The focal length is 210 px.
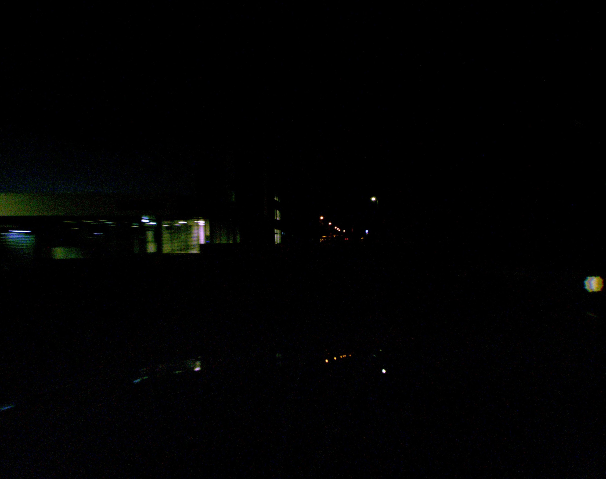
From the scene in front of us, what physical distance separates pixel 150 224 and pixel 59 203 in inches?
272

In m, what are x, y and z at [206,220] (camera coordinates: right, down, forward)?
(-8.96, -1.94, 19.56)

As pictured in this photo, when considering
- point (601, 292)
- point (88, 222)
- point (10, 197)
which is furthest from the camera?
point (88, 222)

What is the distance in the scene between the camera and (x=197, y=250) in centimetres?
1911

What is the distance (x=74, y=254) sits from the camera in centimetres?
1689

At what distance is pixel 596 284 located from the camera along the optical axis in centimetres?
693

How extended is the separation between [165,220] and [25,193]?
9.42m

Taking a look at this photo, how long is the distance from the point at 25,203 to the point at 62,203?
2362mm

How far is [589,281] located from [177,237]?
2486cm

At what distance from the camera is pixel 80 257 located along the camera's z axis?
668 inches

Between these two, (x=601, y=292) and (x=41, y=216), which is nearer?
(x=601, y=292)

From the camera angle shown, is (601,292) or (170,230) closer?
(601,292)

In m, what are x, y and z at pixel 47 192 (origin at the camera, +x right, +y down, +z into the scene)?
(-18.46, -3.53, 15.29)

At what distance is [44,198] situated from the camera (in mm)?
15235

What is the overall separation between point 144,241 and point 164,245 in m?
1.58

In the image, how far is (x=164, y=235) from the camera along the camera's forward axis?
65.1 feet

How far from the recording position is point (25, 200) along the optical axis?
15.1 m

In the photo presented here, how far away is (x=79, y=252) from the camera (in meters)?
16.9

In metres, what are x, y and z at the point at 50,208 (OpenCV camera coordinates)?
(-18.25, -2.43, 15.32)

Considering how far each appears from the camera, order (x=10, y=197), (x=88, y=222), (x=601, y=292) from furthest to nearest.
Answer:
(x=88, y=222), (x=10, y=197), (x=601, y=292)

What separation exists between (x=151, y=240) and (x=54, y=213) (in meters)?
6.30

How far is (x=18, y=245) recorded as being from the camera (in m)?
14.0

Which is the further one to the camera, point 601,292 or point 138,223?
point 138,223
